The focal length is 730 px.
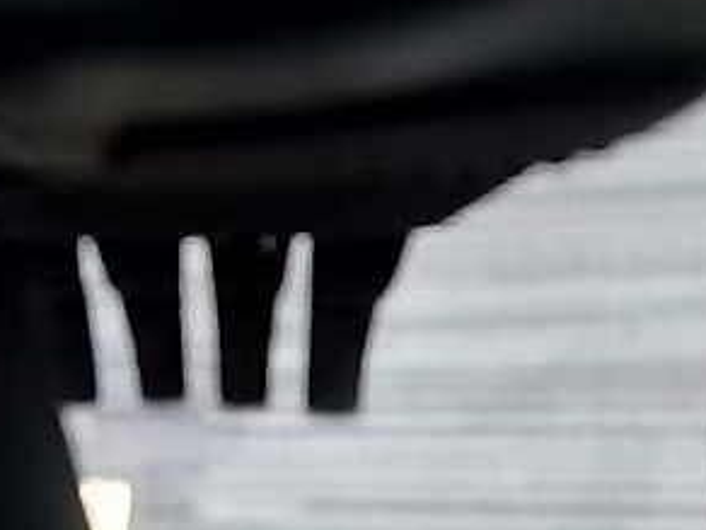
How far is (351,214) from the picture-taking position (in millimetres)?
75

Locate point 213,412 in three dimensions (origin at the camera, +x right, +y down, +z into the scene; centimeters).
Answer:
(-13.2, 14.1, 67.7)

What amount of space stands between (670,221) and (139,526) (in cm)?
58.9

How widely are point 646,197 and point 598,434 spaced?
25.0 centimetres

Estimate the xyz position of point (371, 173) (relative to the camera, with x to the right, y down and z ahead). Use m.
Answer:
(0.001, -0.008, 0.070)

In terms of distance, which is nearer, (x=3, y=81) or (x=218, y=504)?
(x=3, y=81)

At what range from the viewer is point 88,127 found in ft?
0.197

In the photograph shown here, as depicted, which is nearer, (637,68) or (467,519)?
(637,68)

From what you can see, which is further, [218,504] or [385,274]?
[218,504]

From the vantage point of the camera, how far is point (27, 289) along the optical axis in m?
0.080

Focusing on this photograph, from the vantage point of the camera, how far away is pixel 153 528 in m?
0.628

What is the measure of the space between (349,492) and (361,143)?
0.620 metres

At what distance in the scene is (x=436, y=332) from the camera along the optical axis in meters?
0.722

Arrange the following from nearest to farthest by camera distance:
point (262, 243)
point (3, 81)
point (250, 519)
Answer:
point (3, 81)
point (262, 243)
point (250, 519)

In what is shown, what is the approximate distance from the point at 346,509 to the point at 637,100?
0.618 metres

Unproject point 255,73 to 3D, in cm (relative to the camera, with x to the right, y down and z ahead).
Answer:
(-0.8, -1.5, 5.9)

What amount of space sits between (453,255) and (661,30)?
69.7 cm

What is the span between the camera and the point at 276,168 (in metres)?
0.068

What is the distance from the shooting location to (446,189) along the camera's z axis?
0.074m

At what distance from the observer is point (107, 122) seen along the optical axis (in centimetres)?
6.0

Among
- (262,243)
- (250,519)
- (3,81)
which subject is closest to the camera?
(3,81)

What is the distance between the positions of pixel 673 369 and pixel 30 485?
0.713 m

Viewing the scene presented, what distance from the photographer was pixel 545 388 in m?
0.699
